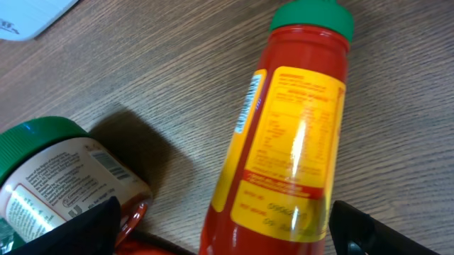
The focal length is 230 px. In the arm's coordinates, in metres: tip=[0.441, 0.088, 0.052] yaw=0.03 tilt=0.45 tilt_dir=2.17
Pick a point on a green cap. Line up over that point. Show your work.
Green cap: at (322, 13)
Going straight down, the gripper lands at: (229, 203)
Offset right in the image: about 0.039 m
Offset up in the image: about 0.087 m
Image right, in the arm's axes = (cos(yaw), sin(yaw)) = (cos(0.03), sin(0.03)) = (1.000, 0.030)
Image up, in the arm's axes = (-sin(yaw), cos(yaw)) = (-0.030, 1.000)
Move = offset right * image right + offset up * image up = 0.039 * (1.000, 0.030) + 0.087 * (-0.030, 1.000) = (0.036, 0.088) m
New position = tip + move = (0.441, 0.088) + (0.036, 0.088) = (0.477, 0.176) m
Length of the move = sqrt(0.036^2 + 0.088^2) = 0.095 m
Lined up to begin with (within 0.02 m)? 0.095 >= 0.02, so no
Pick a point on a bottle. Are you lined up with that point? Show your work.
Bottle: at (267, 219)
Going straight down, the gripper lands at: (229, 203)
Offset right in the image: about 0.017 m
Offset up in the image: about -0.004 m
Image right, in the arm's axes = (cos(yaw), sin(yaw)) = (cos(0.03), sin(0.03)) = (1.000, 0.030)
Image up, in the arm's axes = (-sin(yaw), cos(yaw)) = (-0.030, 1.000)
Move = offset right * image right + offset up * image up = 0.017 * (1.000, 0.030) + (-0.004) * (-0.030, 1.000) = (0.017, -0.003) m
New position = tip + move = (0.441, 0.088) + (0.017, -0.003) = (0.458, 0.085) m
Length of the move = sqrt(0.017^2 + (-0.003)^2) = 0.017 m
Lined up (within 0.02 m)? 0.017 < 0.02, so yes
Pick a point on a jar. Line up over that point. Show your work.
Jar: at (64, 174)
Going straight down, the gripper lands at: (229, 203)
Offset right in the image: about -0.096 m
Offset up in the image: about 0.006 m
Image right, in the arm's axes = (cos(yaw), sin(yaw)) = (cos(0.03), sin(0.03)) = (1.000, 0.030)
Image up, in the arm's axes = (-sin(yaw), cos(yaw)) = (-0.030, 1.000)
Move = offset right * image right + offset up * image up = -0.096 * (1.000, 0.030) + 0.006 * (-0.030, 1.000) = (-0.096, 0.003) m
New position = tip + move = (0.441, 0.088) + (-0.096, 0.003) = (0.345, 0.091) m
Length of the move = sqrt((-0.096)^2 + 0.003^2) = 0.096 m
Lined up to begin with (within 0.02 m)? 0.096 >= 0.02, so no
